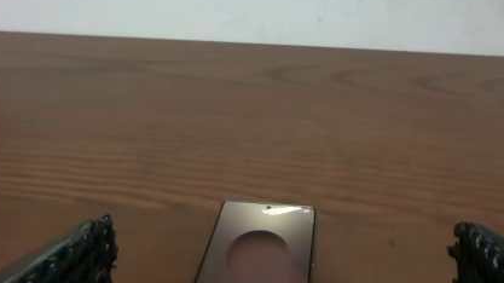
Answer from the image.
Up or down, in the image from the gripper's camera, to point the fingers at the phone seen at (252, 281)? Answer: Down.
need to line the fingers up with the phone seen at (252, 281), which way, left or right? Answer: Left.
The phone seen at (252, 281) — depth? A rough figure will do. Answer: 26 cm.
